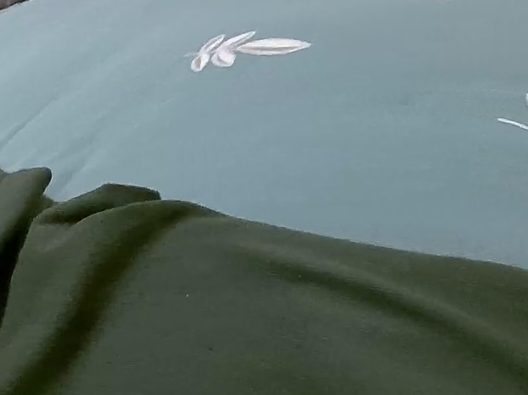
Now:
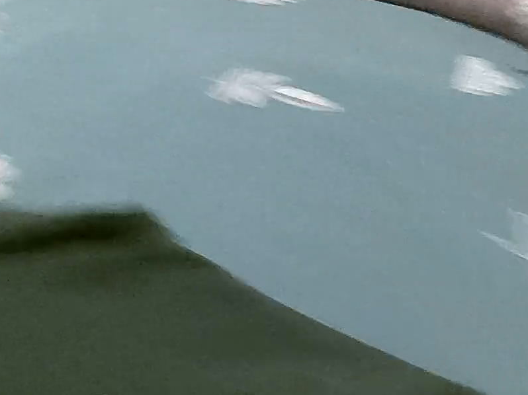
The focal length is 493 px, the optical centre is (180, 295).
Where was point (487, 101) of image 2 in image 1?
[466, 1]
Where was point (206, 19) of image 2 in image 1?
[172, 5]
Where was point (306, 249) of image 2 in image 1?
[312, 179]
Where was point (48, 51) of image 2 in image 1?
[27, 76]
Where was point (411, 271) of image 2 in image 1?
[428, 173]
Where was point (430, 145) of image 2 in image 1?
[418, 54]
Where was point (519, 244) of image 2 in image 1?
out of view
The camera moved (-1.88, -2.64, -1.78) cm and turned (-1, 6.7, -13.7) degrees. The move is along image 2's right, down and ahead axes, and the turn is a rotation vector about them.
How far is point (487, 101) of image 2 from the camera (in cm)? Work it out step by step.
In image 1: (466, 1)
Lens distortion: too large to triangulate
Depth by eye ≈ 42.0 cm
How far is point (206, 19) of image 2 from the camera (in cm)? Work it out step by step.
In image 1: (172, 5)
Lens distortion: too large to triangulate
Depth by eye ≈ 58.8 cm
